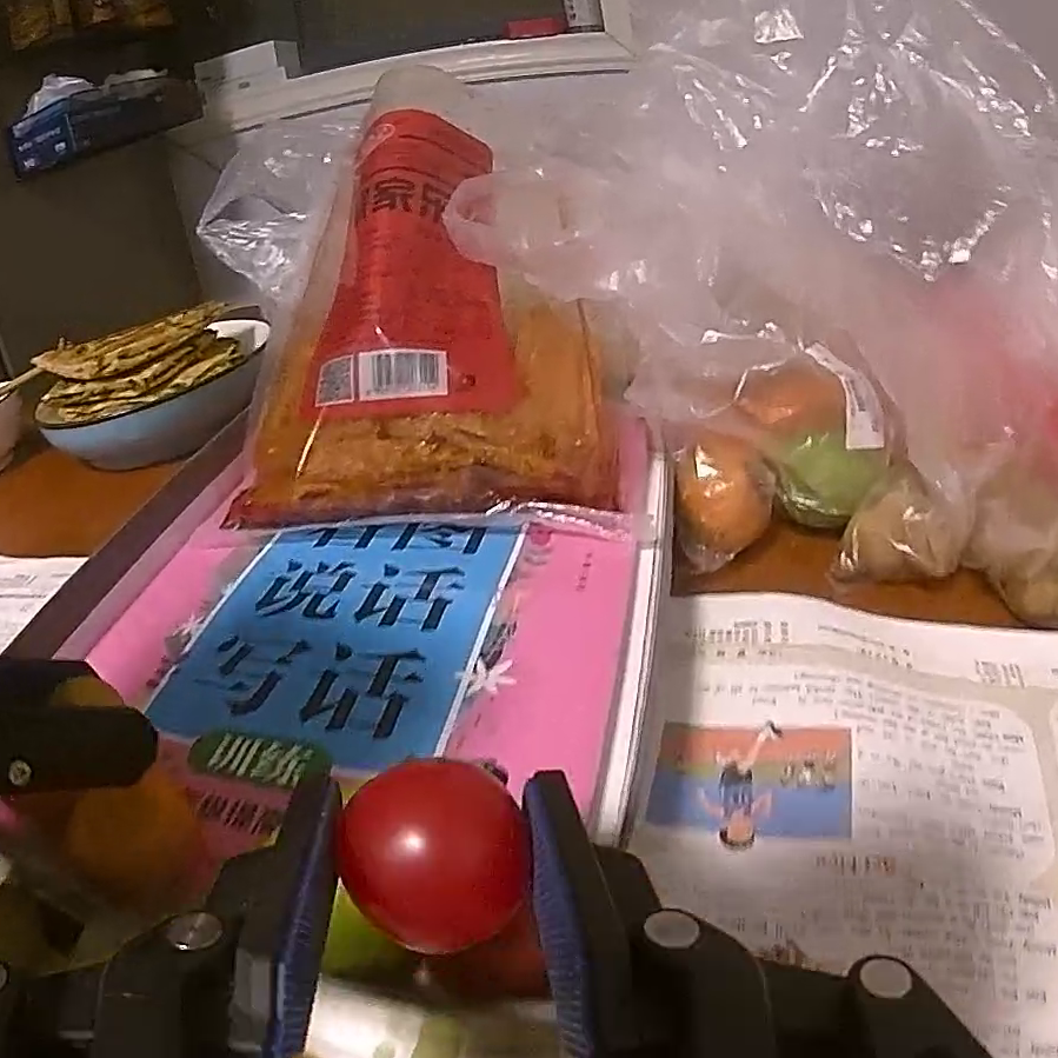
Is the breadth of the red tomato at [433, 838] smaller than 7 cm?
yes
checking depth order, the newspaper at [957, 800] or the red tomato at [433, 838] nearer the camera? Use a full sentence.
Out of the newspaper at [957, 800] and the red tomato at [433, 838], closest to the camera is the red tomato.
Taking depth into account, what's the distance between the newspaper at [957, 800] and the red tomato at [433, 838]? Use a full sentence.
The direct distance between the newspaper at [957, 800] and the red tomato at [433, 838] works out to 17.3 cm.
